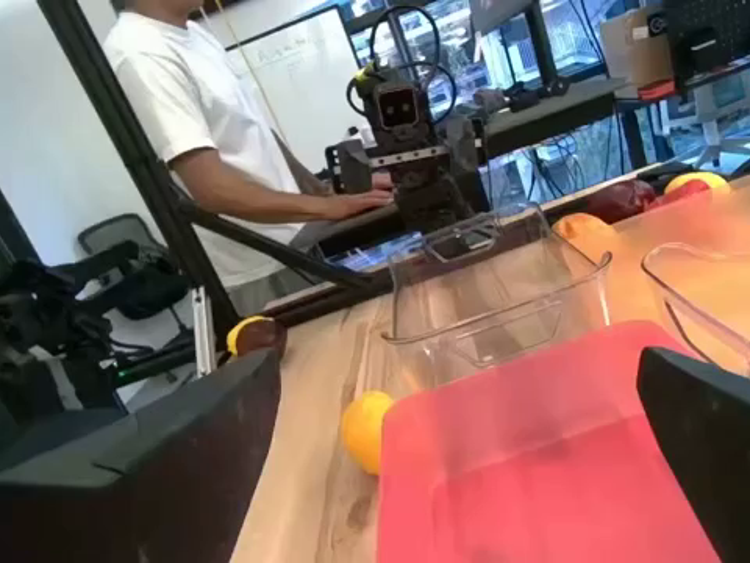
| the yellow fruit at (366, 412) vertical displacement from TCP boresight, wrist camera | Down 168 millimetres |
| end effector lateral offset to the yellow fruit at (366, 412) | Left 54 millimetres |
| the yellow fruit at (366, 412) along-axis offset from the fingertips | 226 millimetres |
